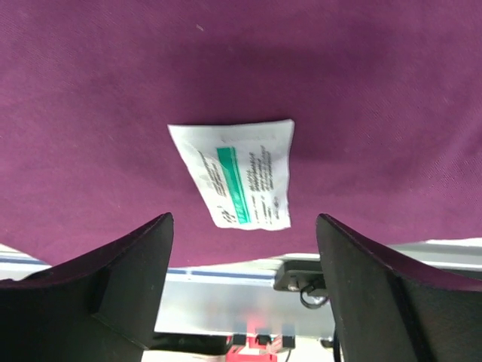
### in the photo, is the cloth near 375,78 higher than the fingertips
Yes.

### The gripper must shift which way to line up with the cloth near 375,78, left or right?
Right.

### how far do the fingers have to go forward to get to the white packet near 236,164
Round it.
1cm.

